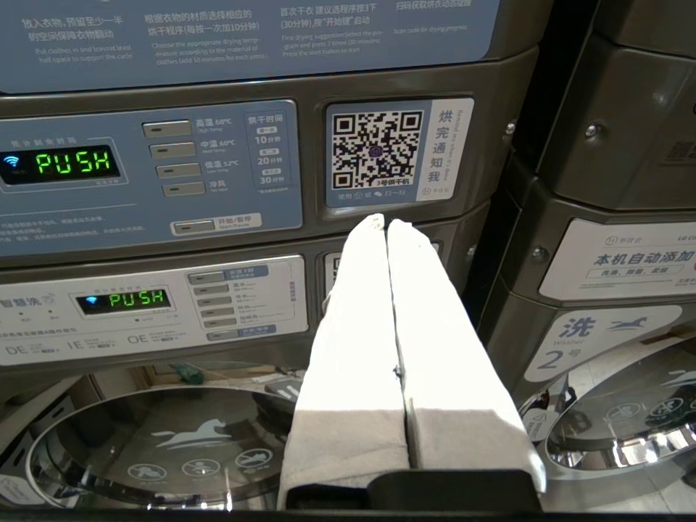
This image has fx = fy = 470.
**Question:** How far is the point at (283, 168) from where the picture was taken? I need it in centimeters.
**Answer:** The point at (283, 168) is at a depth of 32.5 cm.

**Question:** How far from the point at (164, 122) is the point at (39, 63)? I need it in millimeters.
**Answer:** The Euclidean distance from the point at (39, 63) to the point at (164, 122) measures 68 mm.

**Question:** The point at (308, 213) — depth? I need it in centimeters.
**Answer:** Seen from the camera, the point at (308, 213) lies at a depth of 36.1 cm.

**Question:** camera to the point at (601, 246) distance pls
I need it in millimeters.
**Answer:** The point at (601, 246) appears at a camera distance of 449 mm.

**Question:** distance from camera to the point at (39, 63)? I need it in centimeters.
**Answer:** From where the picture was taken, the point at (39, 63) is about 25.0 cm away.

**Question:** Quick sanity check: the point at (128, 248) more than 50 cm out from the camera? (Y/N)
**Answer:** N

